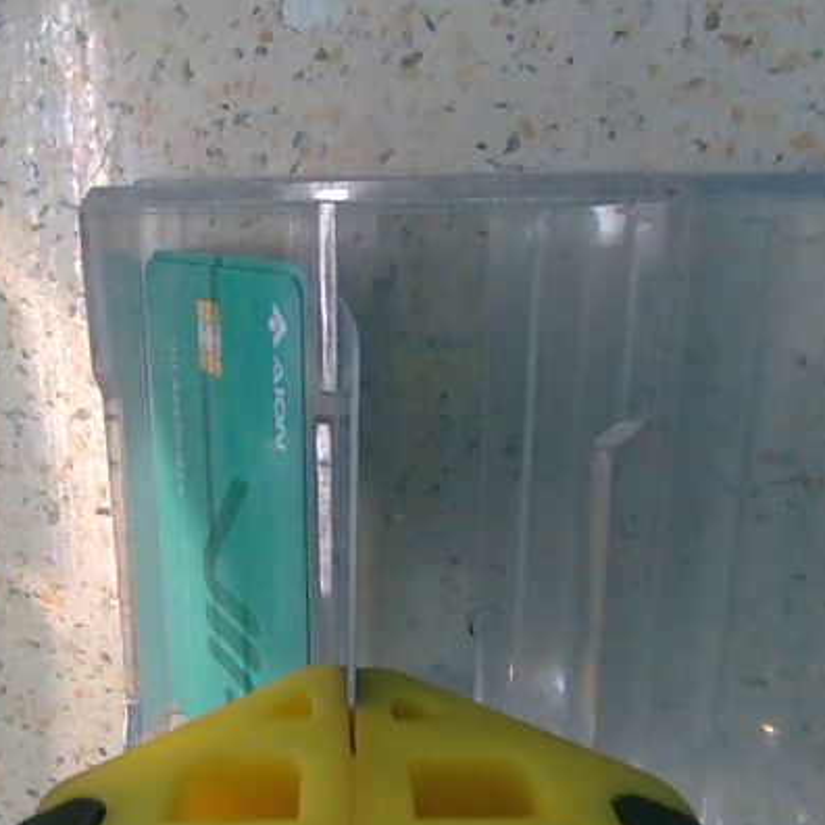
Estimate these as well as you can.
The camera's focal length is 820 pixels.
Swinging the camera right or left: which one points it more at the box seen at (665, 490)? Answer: Right
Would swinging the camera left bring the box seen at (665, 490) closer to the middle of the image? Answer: No
